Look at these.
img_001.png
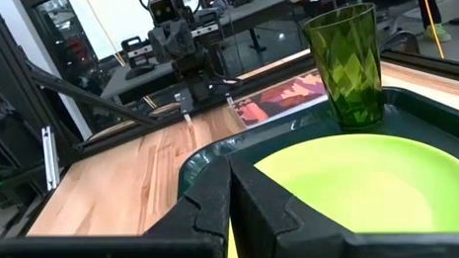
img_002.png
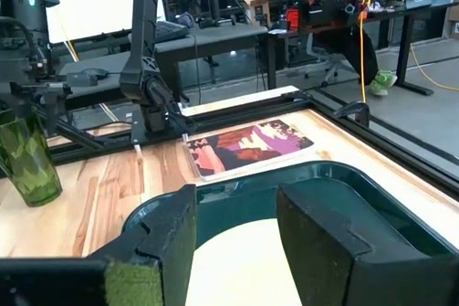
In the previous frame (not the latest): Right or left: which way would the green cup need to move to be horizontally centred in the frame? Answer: left
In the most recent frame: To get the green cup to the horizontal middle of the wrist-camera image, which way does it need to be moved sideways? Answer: right
